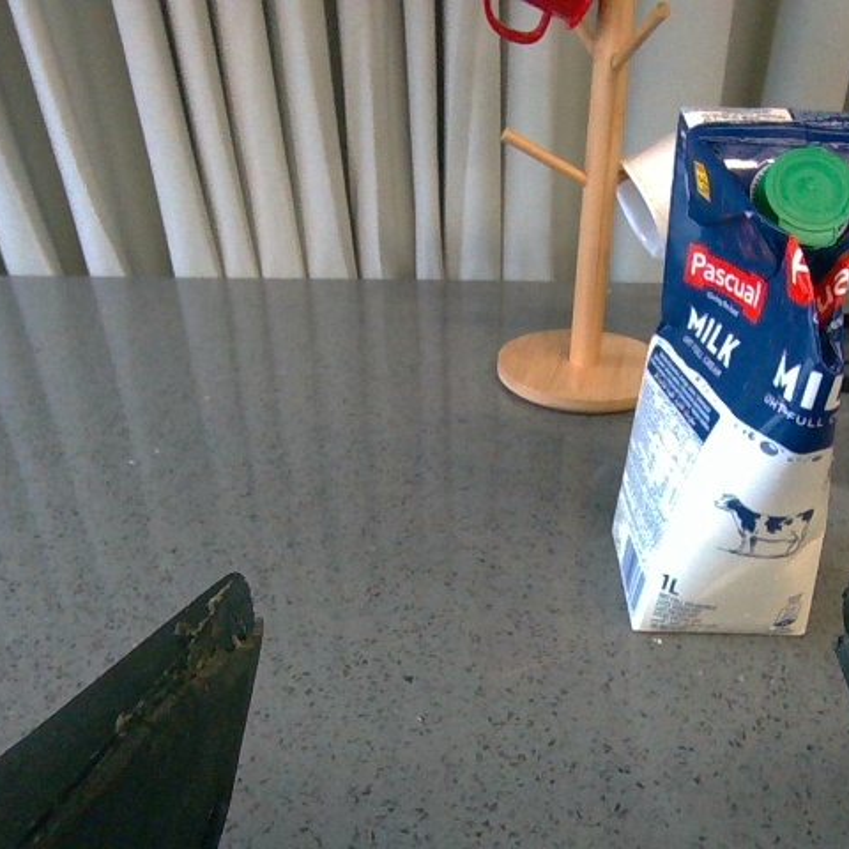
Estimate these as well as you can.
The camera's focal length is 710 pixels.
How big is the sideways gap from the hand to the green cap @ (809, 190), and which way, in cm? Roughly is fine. right: 10 cm
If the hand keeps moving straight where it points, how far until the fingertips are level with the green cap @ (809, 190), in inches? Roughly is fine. 6 in
